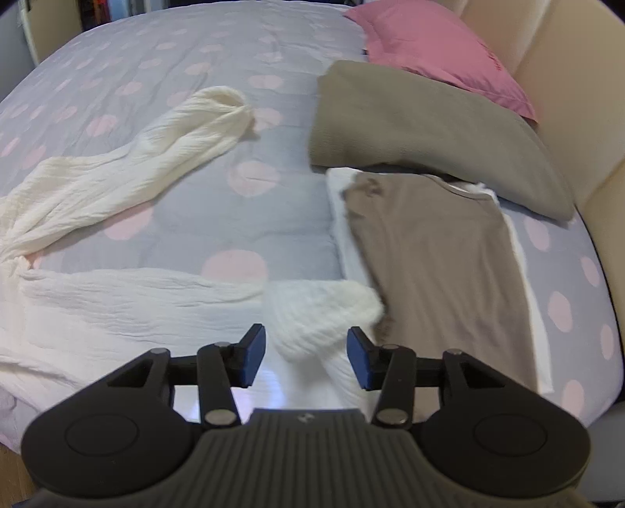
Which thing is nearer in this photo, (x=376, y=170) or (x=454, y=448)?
(x=454, y=448)

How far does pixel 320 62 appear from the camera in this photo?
0.60m

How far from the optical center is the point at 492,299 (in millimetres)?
269

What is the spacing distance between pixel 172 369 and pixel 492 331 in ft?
0.96

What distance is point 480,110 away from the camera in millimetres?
445

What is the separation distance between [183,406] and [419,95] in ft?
1.86

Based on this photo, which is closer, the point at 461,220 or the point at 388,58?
the point at 461,220

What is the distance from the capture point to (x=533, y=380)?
22.5 centimetres

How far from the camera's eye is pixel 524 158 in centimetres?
41.3

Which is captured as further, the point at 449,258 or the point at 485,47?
the point at 485,47

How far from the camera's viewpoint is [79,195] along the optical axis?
0.34 meters

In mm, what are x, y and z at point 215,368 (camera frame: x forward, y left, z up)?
(80, 28, -32)

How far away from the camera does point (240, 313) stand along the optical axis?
0.30 meters

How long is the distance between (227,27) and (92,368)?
103.3 cm

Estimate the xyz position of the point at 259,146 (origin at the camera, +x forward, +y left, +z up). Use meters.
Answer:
(0.425, 0.073, 0.179)

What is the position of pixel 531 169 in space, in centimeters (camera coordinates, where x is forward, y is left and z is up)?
(40.7, -42.2, 17.3)

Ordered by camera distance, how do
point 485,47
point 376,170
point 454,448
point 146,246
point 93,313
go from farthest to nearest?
point 485,47, point 376,170, point 146,246, point 93,313, point 454,448

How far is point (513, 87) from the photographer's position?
1.720 feet

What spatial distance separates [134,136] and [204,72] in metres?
0.26

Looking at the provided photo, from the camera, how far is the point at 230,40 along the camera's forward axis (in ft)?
2.16

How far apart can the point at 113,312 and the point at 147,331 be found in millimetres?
52

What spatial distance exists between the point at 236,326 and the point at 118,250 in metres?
0.19

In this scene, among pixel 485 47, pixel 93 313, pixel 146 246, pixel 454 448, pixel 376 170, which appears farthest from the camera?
pixel 485 47
